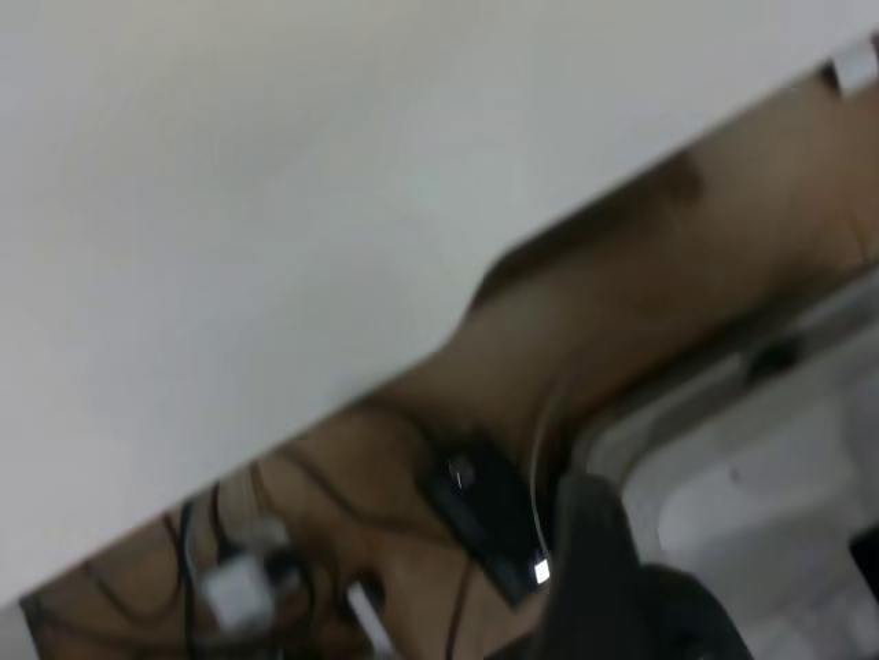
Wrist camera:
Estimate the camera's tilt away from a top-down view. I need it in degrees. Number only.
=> 2
